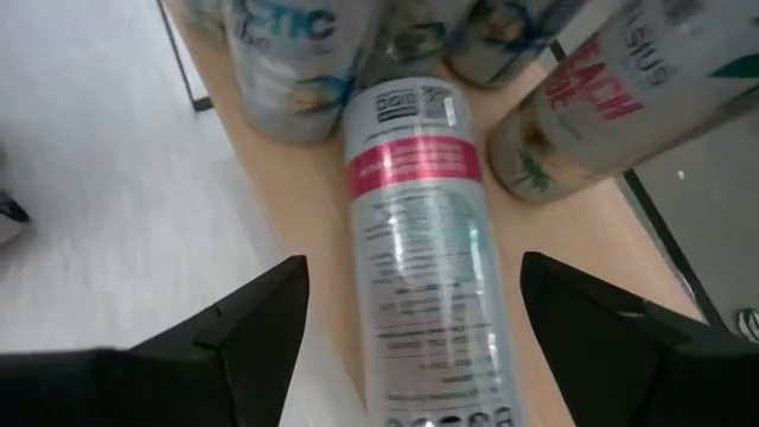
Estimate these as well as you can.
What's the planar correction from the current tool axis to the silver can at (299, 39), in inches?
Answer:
Left by 1.4 in; up by 2.5 in
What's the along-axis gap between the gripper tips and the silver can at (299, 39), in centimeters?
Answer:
3.3 cm
